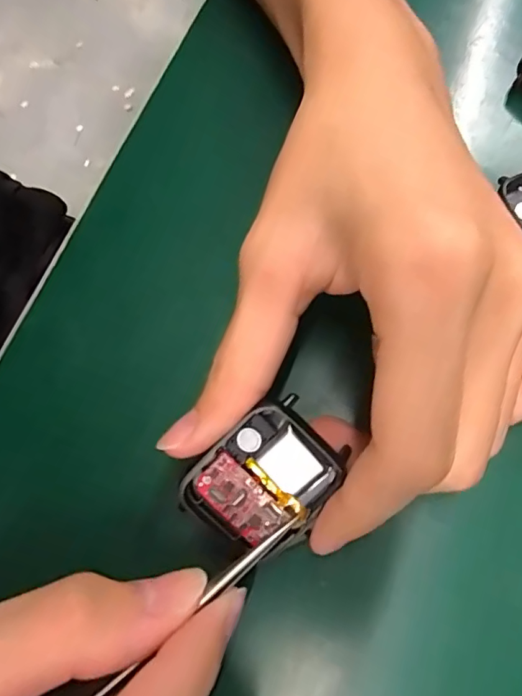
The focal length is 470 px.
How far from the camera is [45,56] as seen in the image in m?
1.27

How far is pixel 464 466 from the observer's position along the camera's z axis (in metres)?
0.11

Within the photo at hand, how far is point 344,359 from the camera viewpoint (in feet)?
0.56

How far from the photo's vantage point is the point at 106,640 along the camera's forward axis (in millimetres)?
116

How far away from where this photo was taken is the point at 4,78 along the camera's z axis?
1.26m

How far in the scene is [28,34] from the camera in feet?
4.28

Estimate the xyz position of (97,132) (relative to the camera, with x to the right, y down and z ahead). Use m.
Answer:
(-0.382, -0.550, 1.206)

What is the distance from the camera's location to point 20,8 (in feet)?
4.26

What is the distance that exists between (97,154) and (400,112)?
1.23 meters

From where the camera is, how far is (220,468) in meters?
0.15

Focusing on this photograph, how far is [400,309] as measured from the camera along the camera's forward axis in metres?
0.10

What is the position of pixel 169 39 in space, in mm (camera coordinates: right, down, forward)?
(-231, -881, 1318)

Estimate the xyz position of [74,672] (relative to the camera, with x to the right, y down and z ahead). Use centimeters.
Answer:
(-3.9, 7.1, 11.5)

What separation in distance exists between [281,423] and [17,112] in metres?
1.40
